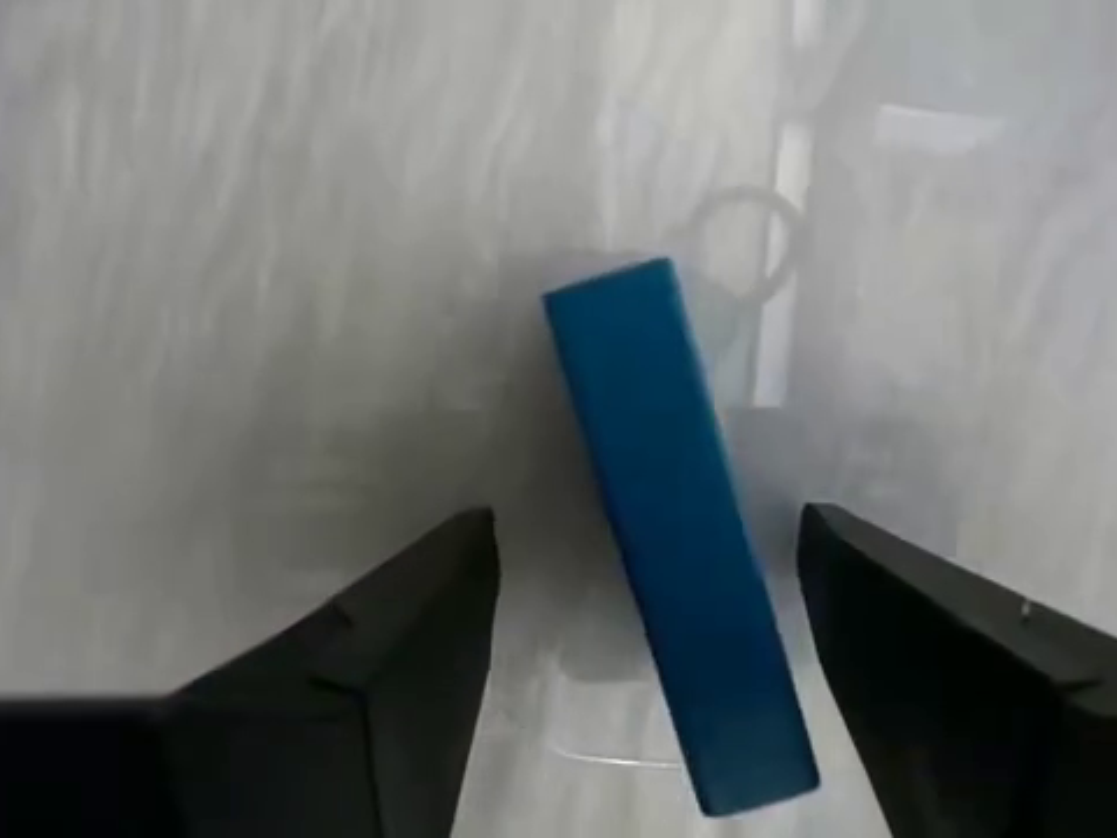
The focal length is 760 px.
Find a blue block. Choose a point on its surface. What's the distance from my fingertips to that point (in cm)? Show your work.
Where the fingertips would meet: at (640, 551), depth ≈ 10.9 cm
Blue block: at (671, 524), depth ≈ 8.9 cm
Forward = object depth - fingertip depth = 8.9 - 10.9 = -2.0 cm
Right of the fingertips ≈ 0.2 cm
Down from the fingertips ≈ -0.6 cm
Total distance = sqrt(forward^2 + right^2 + down^2) = sqrt((-2.0)^2 + 0.2^2 + (-0.6)^2) = 2.1 cm
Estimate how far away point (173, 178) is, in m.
0.110
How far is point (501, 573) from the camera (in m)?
0.114
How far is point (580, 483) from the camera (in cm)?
11.6
